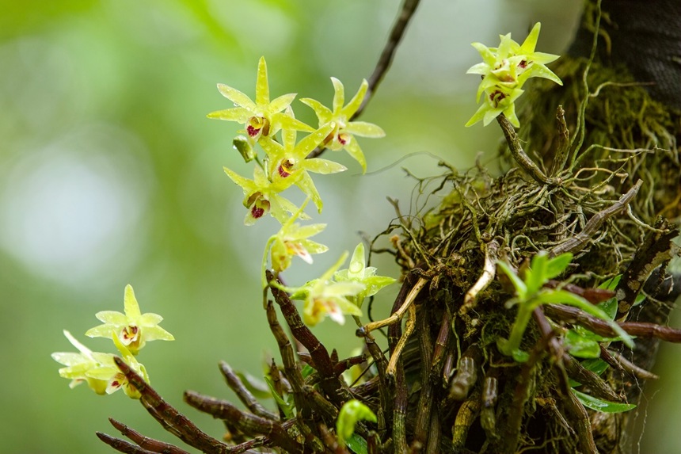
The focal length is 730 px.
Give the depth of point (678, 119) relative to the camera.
About 313 millimetres
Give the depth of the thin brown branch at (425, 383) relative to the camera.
About 232 millimetres
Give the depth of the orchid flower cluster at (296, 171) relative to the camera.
About 228 millimetres
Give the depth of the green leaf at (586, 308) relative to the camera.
About 181 millimetres
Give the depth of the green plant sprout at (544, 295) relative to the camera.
About 182 millimetres
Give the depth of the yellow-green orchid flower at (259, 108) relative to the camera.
About 232 millimetres
